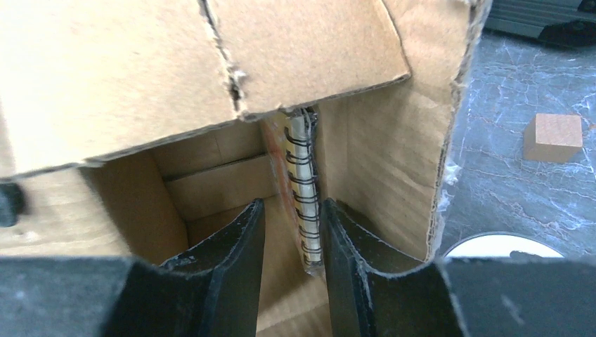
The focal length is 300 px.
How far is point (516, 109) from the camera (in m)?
0.240
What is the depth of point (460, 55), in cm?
6.3
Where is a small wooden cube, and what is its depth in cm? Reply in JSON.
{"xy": [553, 142], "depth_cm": 20.0}
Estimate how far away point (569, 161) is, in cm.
21.5
